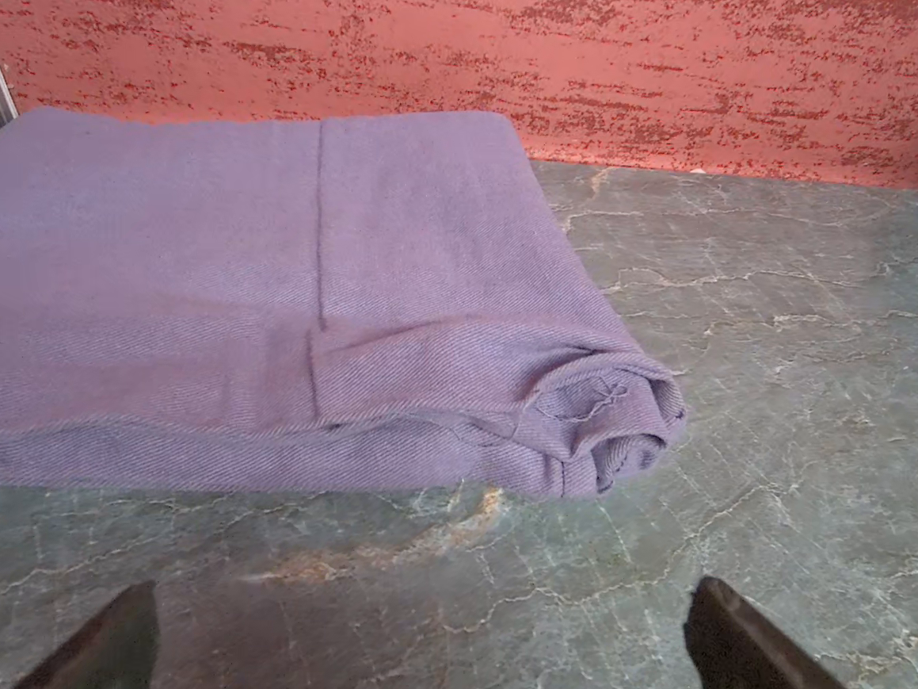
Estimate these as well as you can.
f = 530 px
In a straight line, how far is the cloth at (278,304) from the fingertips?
18.6cm

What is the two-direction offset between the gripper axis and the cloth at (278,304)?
left 7.0cm, then down 2.9cm

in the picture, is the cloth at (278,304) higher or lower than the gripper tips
higher

